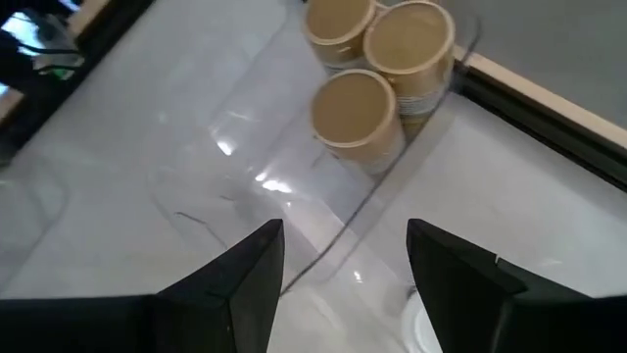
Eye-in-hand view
<question>Assuming the axes x right, y down, z forward, what is the location of the tan lid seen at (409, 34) in inches relative to the camera?</question>
<answer>2.4, -3.8, 8.4</answer>
<question>xyz of the tan-lidded jar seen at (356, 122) relative to the camera, in inches, axes x right, y down, z forward.</question>
<answer>1.0, -1.4, 8.3</answer>
